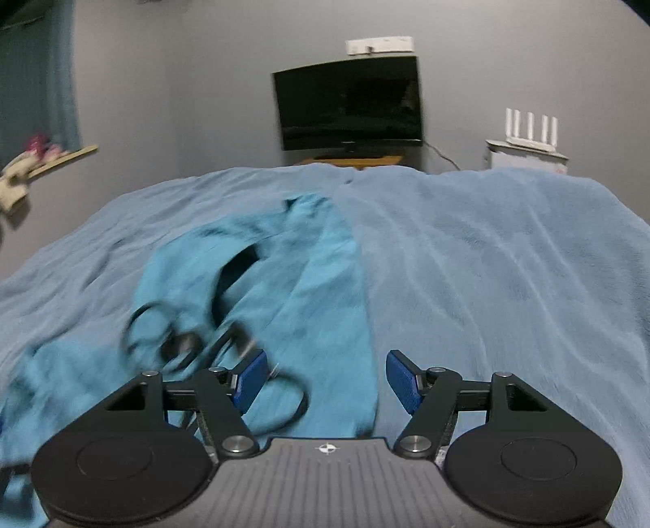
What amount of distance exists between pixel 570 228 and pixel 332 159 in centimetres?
137.9

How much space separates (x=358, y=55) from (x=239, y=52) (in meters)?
0.841

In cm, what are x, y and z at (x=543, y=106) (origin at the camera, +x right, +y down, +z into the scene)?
(116.3, -93.7, 107.8)

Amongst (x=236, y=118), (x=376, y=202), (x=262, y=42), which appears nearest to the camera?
(x=376, y=202)

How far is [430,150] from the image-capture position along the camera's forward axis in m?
1.491

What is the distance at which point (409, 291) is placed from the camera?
0.323 meters

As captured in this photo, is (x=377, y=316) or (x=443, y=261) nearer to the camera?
(x=377, y=316)

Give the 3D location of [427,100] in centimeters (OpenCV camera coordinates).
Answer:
(56.2, -98.2, 135.7)

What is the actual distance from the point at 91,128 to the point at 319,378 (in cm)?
230.4

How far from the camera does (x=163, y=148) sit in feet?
6.728

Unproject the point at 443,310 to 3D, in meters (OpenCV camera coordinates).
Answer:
(0.116, 0.026, 0.280)

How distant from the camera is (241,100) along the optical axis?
1.759 metres

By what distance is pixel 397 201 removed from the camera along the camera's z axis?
554mm

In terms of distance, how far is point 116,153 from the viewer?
1680 millimetres

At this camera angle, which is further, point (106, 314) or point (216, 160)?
point (216, 160)

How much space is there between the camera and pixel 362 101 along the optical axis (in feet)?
4.434

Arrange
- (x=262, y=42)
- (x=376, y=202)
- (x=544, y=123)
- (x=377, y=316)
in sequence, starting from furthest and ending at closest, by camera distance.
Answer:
(x=262, y=42), (x=544, y=123), (x=376, y=202), (x=377, y=316)

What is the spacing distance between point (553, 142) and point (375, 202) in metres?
1.386

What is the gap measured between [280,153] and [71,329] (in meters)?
1.796

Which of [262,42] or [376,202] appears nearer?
[376,202]

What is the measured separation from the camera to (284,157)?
185.7 centimetres

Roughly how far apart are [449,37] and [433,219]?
4.759 ft

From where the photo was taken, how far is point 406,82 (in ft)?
4.006
